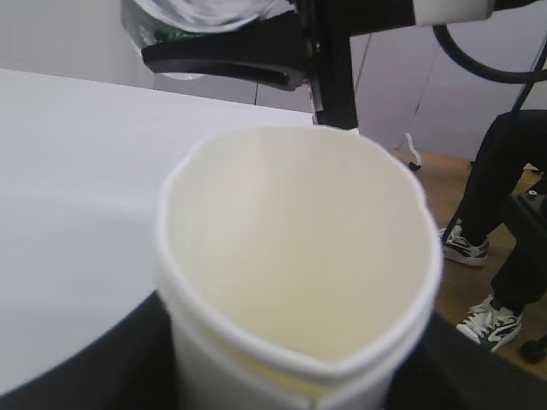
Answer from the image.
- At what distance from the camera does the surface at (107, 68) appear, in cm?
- That's 119.5 centimetres.
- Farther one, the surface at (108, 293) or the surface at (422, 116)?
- My answer is the surface at (422, 116).
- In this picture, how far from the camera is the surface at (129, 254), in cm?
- Looks like 28.8 centimetres.
